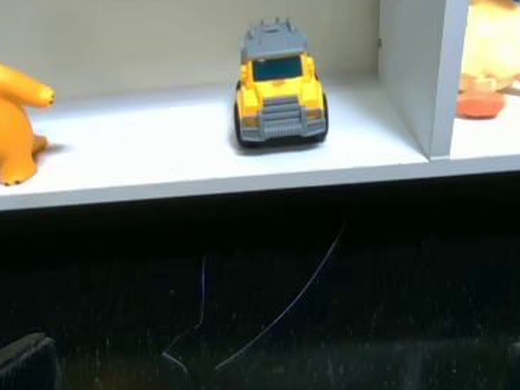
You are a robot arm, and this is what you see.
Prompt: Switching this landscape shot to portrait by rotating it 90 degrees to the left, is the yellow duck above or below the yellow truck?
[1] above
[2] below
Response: 1

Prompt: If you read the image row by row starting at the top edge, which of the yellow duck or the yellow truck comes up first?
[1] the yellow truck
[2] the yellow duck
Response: 2

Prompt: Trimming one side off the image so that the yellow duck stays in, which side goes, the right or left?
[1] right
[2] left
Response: 2

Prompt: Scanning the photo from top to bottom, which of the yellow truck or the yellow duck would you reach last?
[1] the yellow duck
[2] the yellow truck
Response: 2

